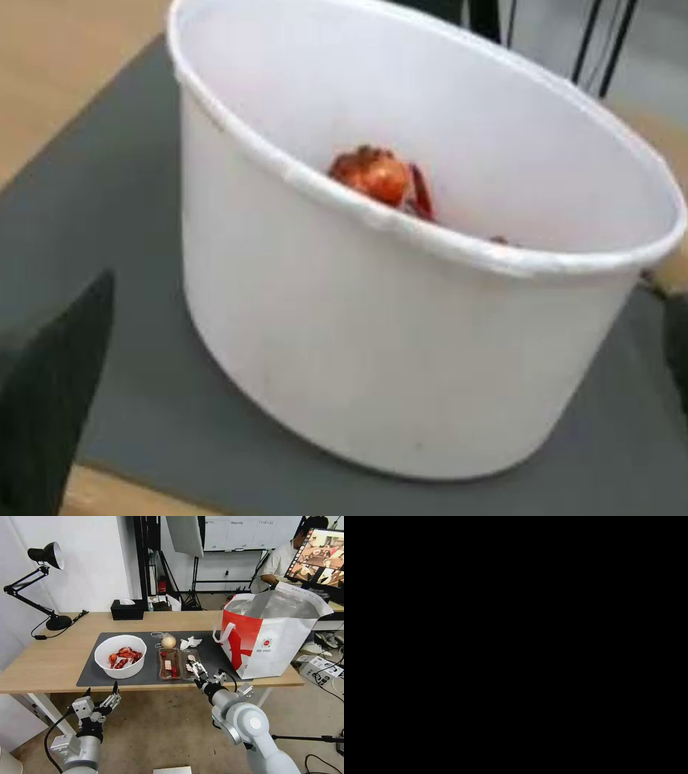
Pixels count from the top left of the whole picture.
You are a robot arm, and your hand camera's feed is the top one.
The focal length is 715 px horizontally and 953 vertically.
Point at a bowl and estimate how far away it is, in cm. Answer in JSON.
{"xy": [407, 225], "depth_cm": 23.0}
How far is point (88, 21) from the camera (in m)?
0.571
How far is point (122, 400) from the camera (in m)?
0.287
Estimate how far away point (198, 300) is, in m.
0.310
